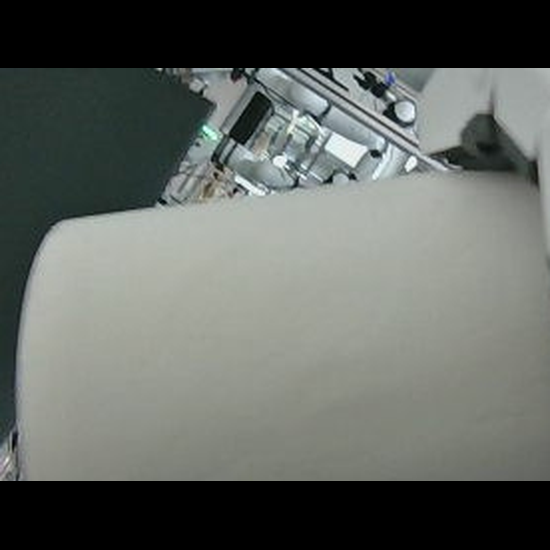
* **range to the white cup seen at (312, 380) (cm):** 11.0
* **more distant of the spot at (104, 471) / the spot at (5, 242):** spot at (5, 242)
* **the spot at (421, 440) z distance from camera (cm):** 10.8
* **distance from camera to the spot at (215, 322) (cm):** 11.5
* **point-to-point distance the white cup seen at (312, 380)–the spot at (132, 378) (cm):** 2.3
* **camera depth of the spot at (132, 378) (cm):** 11.6
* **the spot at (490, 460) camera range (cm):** 10.7
